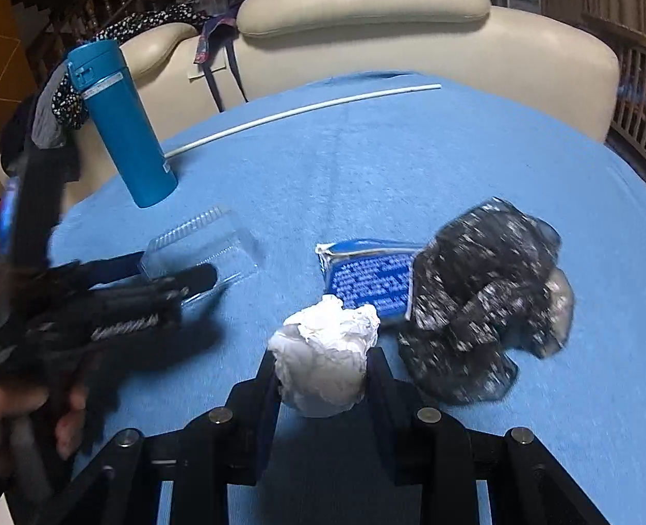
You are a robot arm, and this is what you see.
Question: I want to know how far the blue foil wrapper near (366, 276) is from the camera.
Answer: 18.2 centimeters

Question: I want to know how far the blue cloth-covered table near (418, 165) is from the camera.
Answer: 31.3 centimeters

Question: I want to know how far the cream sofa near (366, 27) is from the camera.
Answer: 49.0 centimeters

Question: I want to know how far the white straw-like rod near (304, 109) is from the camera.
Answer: 47.9 centimeters

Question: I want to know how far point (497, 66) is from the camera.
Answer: 47.4 centimeters

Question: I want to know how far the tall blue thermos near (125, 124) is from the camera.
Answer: 27.8 centimeters

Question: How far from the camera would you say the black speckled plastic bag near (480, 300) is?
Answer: 13.5 centimeters

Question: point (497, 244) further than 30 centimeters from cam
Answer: no

